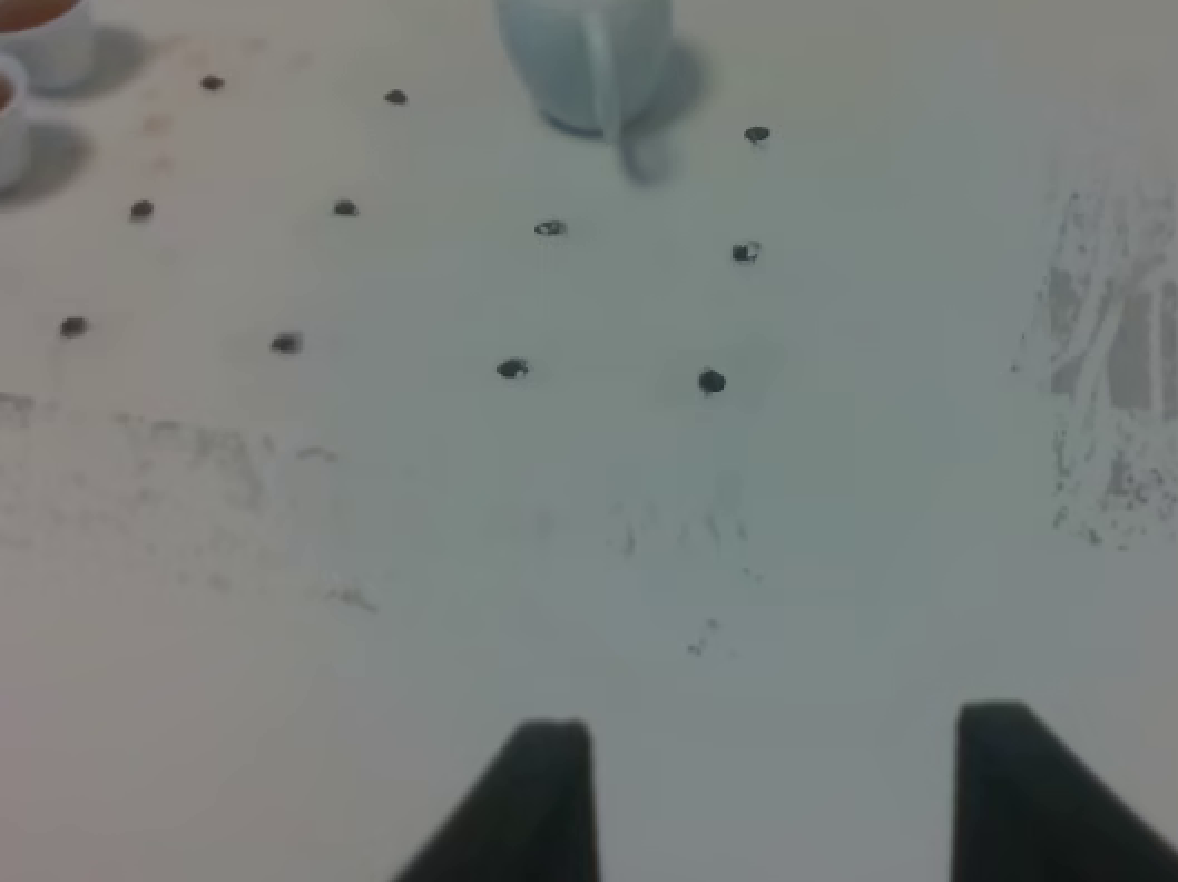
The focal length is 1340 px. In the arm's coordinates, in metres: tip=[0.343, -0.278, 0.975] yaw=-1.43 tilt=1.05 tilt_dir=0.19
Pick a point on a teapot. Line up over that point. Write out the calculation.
Teapot: at (584, 16)
Spot straight below the gripper: below the picture
Gap right in the picture ≈ -0.065 m
Gap up in the picture ≈ 0.386 m
Picture right, in the arm's axes = (cos(yaw), sin(yaw)) = (cos(-1.43), sin(-1.43)) = (0.140, -0.990)
Picture up, in the arm's axes = (-sin(yaw), cos(yaw)) = (0.990, 0.140)
Move = gap right * picture right + gap up * picture up = -0.065 * (0.140, -0.990) + 0.386 * (0.990, 0.140) = (0.373, 0.118) m
Target = tip + move = (0.343, -0.278) + (0.373, 0.118) = (0.716, -0.160) m
Length of the move = sqrt(0.373^2 + 0.118^2) = 0.391 m
Already lined up (within 0.02 m)? 0.391 >= 0.02, so no
